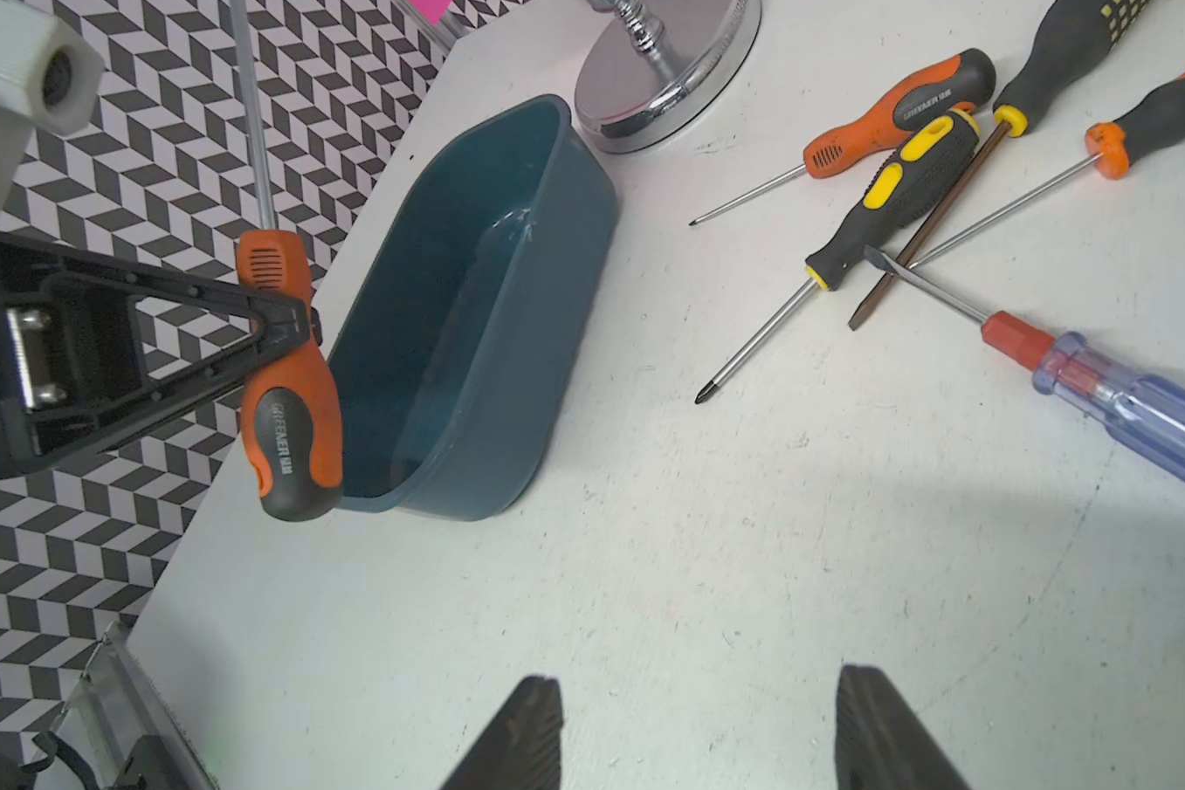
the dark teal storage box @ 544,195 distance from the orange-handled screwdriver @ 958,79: 7.5 in.
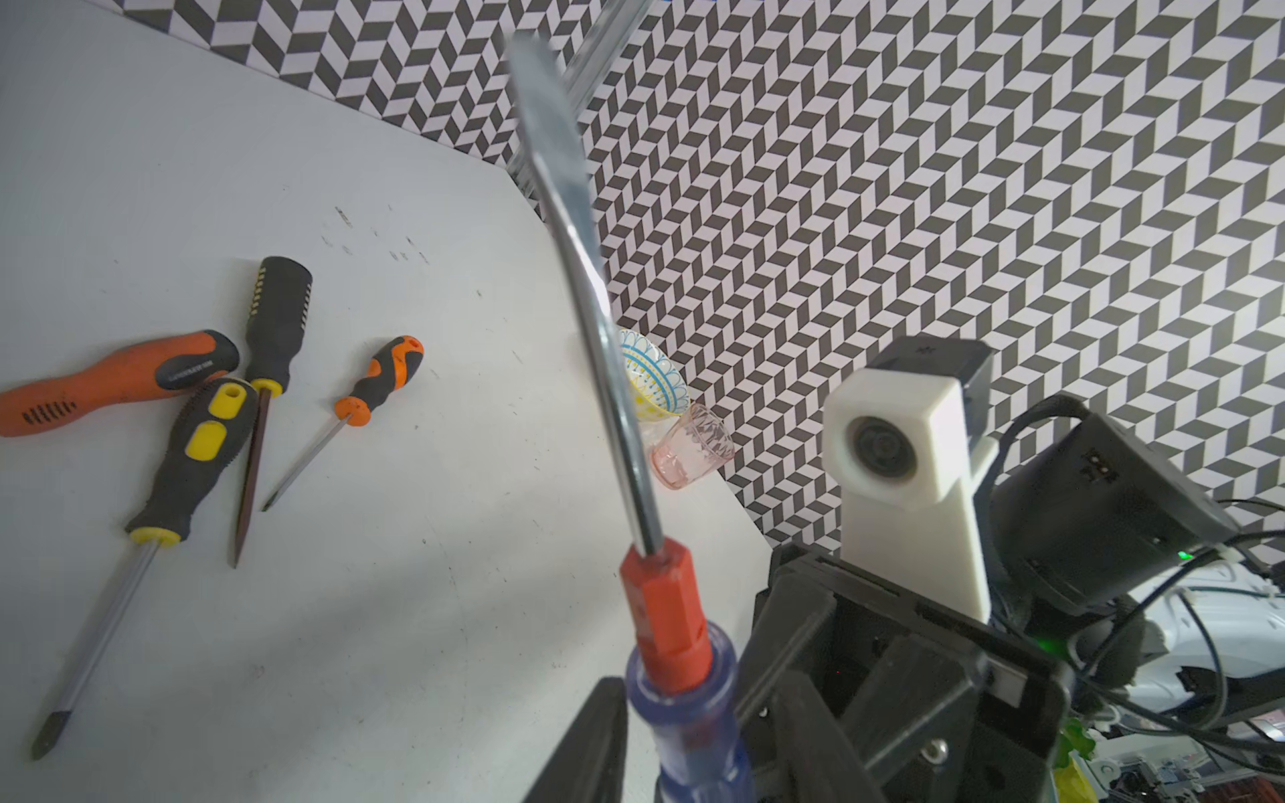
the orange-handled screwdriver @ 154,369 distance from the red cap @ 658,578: 11.6 in.
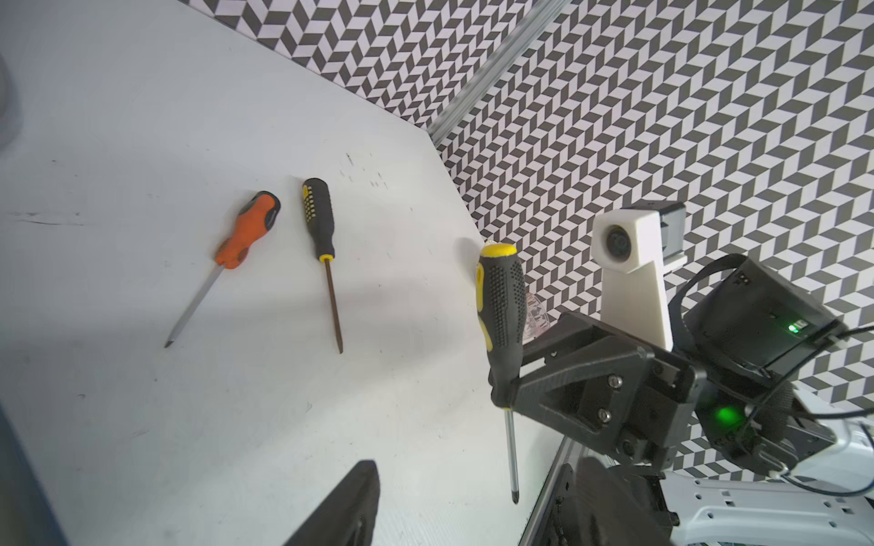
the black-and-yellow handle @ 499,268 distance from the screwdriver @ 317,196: 10.9 in.
